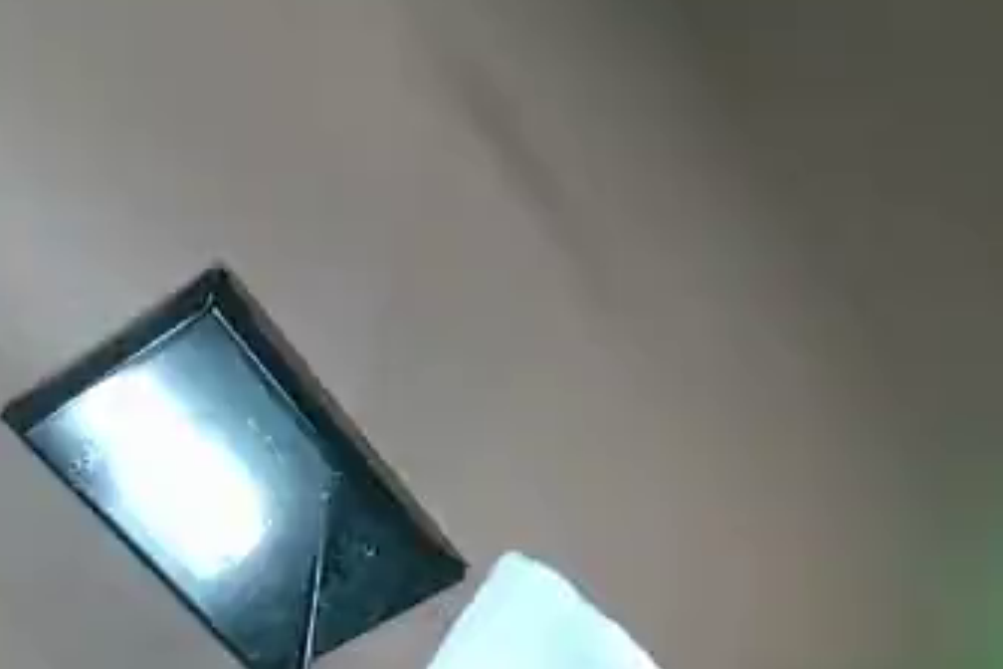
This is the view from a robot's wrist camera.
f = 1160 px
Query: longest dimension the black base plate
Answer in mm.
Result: 203 mm
